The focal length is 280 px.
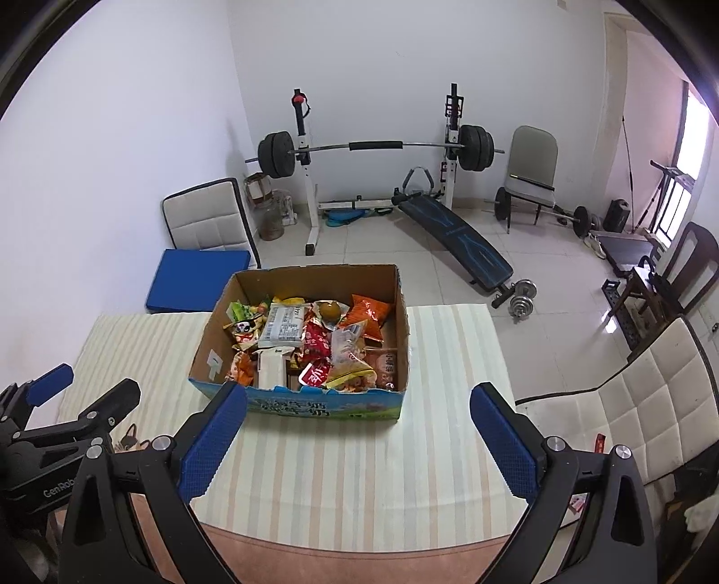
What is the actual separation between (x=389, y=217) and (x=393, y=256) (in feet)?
1.569

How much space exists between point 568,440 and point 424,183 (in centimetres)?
190.8

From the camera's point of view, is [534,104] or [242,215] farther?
[534,104]

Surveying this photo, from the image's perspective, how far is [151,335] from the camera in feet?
1.890

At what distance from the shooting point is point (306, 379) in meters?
0.450

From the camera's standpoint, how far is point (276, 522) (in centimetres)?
31.3

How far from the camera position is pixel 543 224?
6.429 ft

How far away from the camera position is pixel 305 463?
1.247 ft

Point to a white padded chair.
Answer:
[629, 404]

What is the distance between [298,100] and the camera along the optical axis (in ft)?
4.437

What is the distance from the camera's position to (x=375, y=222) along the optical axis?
6.850 ft

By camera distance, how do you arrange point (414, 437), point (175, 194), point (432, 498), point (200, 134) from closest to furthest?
1. point (432, 498)
2. point (414, 437)
3. point (175, 194)
4. point (200, 134)

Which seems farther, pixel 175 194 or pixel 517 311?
pixel 517 311

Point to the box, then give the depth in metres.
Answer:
(402, 323), 0.439 metres

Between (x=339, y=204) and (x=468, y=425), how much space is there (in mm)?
1952

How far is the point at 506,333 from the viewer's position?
1314 millimetres

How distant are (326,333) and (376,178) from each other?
5.906 ft

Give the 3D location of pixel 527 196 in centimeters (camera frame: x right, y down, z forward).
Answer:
(119.3, -75.2, 157.2)

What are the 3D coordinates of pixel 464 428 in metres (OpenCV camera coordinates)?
(0.174, 0.203, 0.395)

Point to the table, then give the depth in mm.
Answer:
(342, 535), 299 mm
